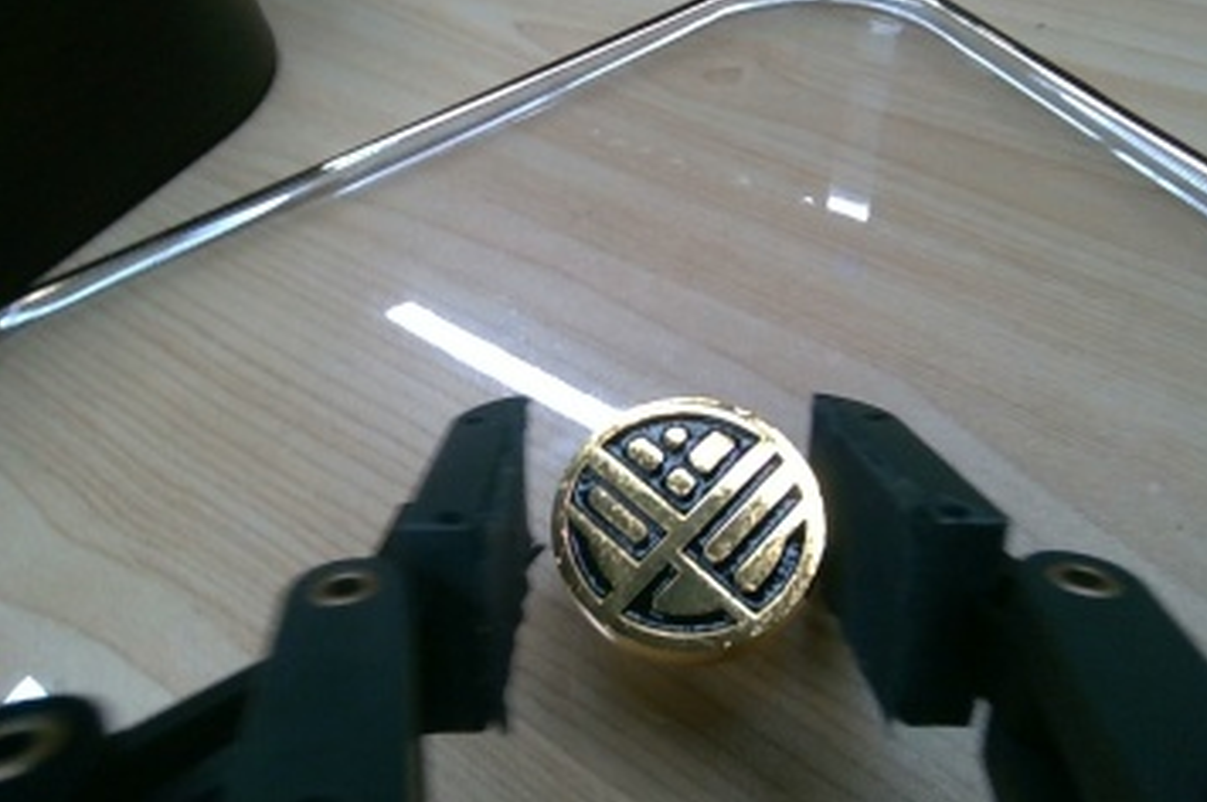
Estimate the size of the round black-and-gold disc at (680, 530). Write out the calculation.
True span ≈ 2.9 cm
Edges: (569, 586), (806, 467)
Apparent span = √((806 − 569)² + (586 − 467)²) = 265 px
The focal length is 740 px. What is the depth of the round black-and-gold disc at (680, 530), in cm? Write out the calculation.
Distance from the camera = focal length × true span ÷ apparent span = 740 × 2.9 ÷ 265 = 8.1 cm
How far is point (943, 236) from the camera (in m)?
0.147
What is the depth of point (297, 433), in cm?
13.8
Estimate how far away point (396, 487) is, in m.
0.130
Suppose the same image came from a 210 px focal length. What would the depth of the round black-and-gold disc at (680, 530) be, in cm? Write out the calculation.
Distance from the camera = focal length × true span ÷ apparent span = 210 × 2.9 ÷ 265 = 2.3 cm
